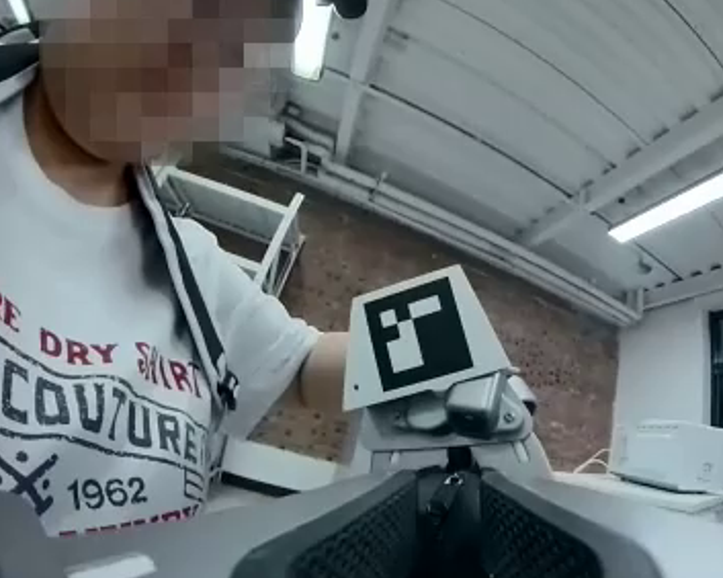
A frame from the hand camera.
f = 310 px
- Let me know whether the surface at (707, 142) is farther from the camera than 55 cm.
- Yes.
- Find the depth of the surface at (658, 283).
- 243 cm.
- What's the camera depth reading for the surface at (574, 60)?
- 131 cm.
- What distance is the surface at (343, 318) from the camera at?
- 261 cm.
